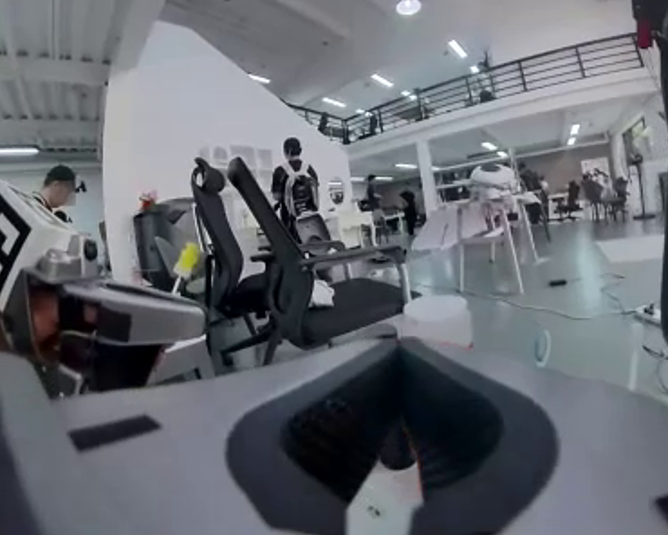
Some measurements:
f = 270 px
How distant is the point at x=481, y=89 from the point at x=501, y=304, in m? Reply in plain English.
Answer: My estimate is 5.39 m.
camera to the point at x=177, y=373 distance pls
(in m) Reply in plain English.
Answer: Close to 0.84 m.
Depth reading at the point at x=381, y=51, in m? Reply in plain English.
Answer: Depth: 5.29 m.
